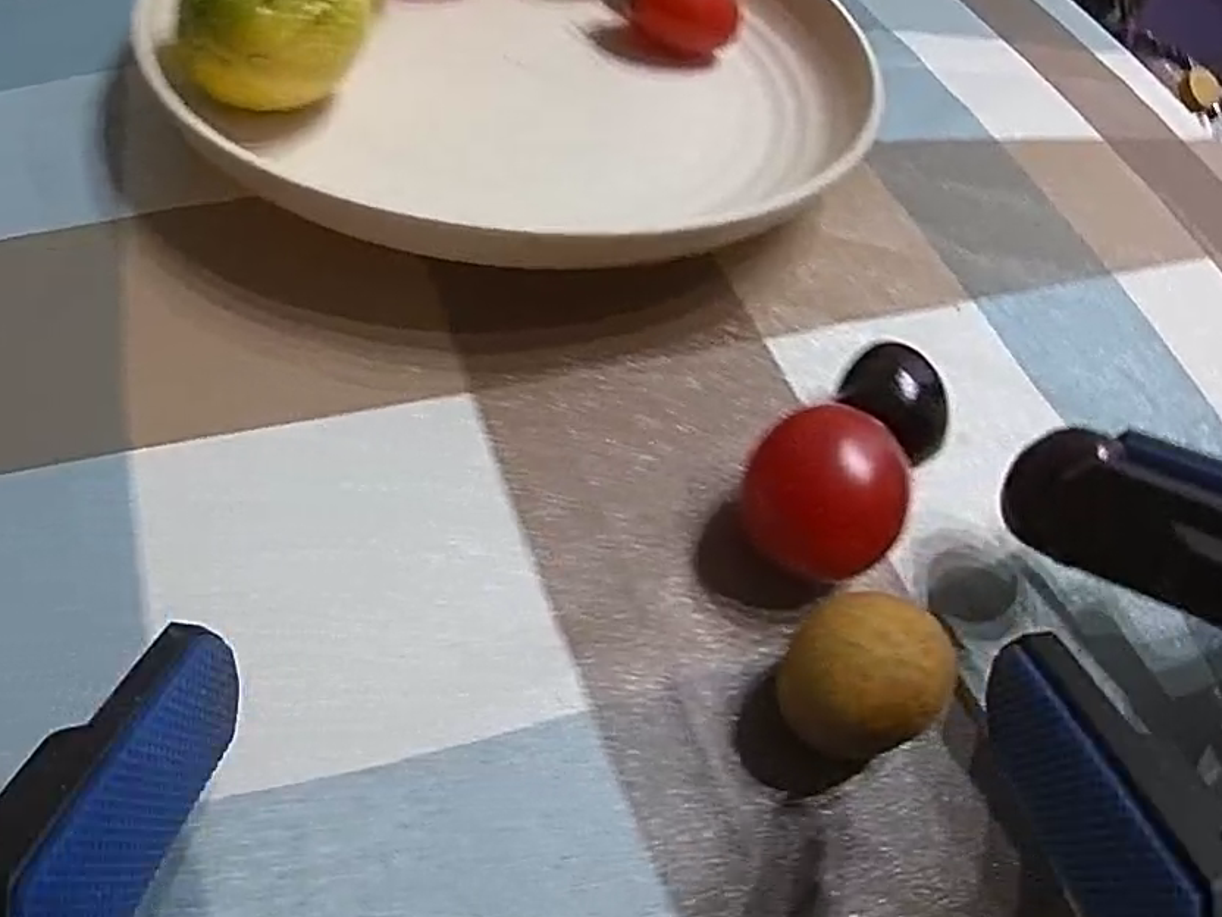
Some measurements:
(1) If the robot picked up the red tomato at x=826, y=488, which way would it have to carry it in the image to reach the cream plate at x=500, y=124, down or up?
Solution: up
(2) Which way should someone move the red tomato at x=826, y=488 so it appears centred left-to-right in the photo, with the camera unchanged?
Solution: left
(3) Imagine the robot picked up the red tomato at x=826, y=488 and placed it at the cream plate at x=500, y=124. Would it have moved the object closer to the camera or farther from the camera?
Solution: farther
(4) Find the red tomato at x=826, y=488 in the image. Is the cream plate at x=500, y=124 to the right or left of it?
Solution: left
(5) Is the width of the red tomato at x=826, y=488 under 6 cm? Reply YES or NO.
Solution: YES
